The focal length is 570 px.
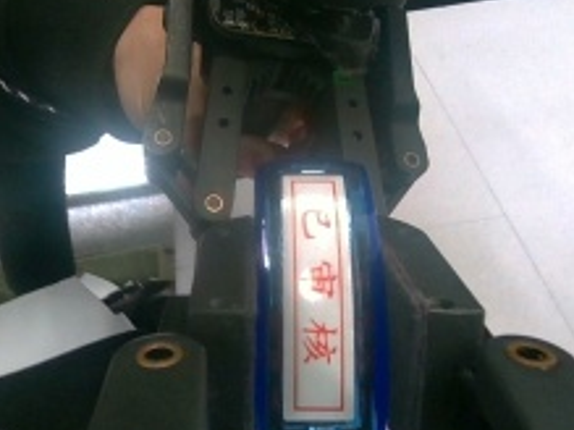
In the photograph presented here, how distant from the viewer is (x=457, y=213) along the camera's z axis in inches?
13.77

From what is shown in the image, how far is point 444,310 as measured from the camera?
0.073m

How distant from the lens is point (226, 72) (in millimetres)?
164

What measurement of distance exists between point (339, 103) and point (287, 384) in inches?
4.17

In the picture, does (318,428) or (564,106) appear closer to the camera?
(318,428)

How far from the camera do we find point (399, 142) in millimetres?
170

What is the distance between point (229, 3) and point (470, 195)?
0.240 meters

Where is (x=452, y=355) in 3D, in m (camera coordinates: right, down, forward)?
(0.021, 0.018, 0.074)

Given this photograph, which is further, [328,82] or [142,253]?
[142,253]

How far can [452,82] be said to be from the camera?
0.439 metres

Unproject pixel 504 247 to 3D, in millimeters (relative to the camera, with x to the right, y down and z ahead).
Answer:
(123, 19, 330)

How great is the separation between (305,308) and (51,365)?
295 mm

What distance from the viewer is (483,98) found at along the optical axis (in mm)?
423

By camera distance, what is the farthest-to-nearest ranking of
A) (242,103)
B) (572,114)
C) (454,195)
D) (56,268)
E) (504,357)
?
(56,268), (572,114), (454,195), (242,103), (504,357)

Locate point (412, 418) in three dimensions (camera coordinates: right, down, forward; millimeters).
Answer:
(17, 28, 77)

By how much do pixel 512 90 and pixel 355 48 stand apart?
0.979ft

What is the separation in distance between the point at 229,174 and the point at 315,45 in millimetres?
49

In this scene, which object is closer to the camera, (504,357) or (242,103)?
(504,357)

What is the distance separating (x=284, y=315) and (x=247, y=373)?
0.036ft

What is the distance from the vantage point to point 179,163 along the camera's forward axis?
0.155 metres

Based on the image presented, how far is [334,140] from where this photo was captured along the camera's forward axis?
0.169 m

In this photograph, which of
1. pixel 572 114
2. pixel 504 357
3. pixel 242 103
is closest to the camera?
pixel 504 357

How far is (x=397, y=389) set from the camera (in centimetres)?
8.1
